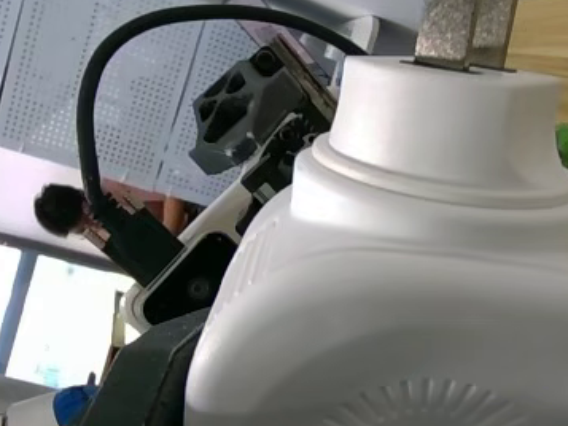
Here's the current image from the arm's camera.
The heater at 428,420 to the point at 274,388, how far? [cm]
1.8 cm
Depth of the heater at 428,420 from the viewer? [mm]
66 mm
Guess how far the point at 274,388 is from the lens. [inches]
2.5 in
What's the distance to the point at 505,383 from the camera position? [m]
0.064 m
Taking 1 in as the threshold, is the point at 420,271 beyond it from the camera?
yes
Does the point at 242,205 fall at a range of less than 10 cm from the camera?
no
